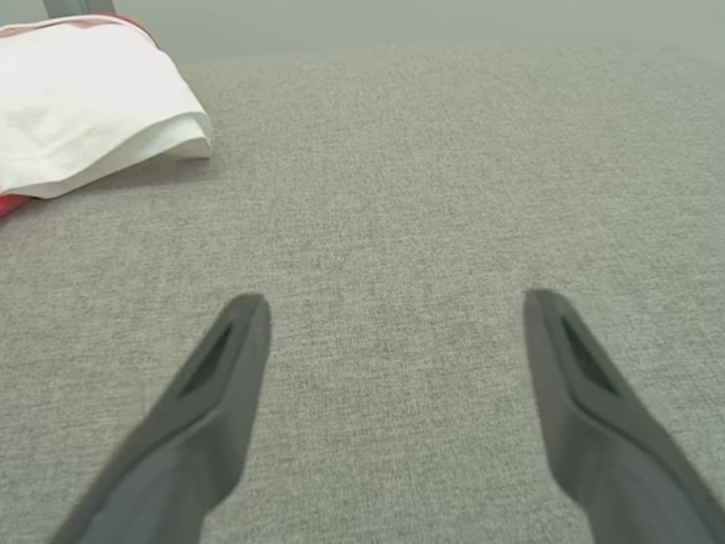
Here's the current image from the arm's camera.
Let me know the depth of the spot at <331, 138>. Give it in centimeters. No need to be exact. 34 centimeters
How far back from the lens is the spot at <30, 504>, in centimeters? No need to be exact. 19 centimeters
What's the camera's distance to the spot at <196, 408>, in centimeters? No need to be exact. 8 centimeters
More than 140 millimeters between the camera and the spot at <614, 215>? yes
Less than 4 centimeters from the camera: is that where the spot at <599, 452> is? no
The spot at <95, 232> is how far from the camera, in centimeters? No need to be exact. 28 centimeters
